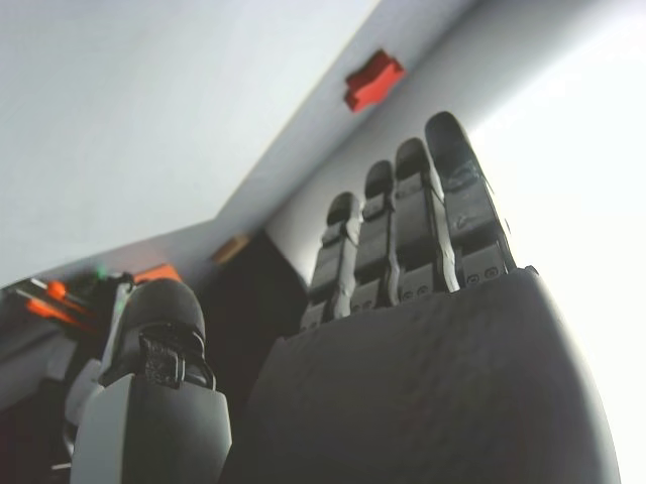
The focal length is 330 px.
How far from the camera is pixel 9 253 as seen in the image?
0.198m

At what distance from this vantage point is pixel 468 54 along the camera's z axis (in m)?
0.382

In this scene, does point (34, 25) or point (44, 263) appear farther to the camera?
point (44, 263)

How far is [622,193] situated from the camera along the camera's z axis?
1.238 ft

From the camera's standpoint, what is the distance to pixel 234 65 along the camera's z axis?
0.617ft

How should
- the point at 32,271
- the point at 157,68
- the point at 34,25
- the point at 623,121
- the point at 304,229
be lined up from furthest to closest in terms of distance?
the point at 304,229 → the point at 623,121 → the point at 32,271 → the point at 157,68 → the point at 34,25

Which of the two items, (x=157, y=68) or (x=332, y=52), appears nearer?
(x=157, y=68)

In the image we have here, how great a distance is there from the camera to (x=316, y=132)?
0.370m

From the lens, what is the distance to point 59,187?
0.179 metres

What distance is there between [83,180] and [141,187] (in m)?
0.047

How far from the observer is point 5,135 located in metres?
0.132

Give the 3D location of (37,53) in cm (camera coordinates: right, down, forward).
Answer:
(-10.9, -7.2, 11.4)

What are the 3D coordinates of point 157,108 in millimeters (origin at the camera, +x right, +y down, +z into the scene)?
(-101, -80, 178)

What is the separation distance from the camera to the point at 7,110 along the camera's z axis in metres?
0.123

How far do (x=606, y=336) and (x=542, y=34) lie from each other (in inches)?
14.92

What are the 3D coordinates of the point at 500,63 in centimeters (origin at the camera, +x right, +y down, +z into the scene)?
(17.5, -22.1, 37.5)

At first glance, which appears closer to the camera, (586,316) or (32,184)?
(32,184)

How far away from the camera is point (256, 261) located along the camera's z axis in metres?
0.652

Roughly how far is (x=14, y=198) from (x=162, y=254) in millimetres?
220

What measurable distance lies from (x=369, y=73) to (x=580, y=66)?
23.6 cm

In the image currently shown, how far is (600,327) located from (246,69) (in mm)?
505

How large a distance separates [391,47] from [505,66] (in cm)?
15.3

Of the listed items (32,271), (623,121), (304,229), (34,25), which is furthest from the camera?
(304,229)
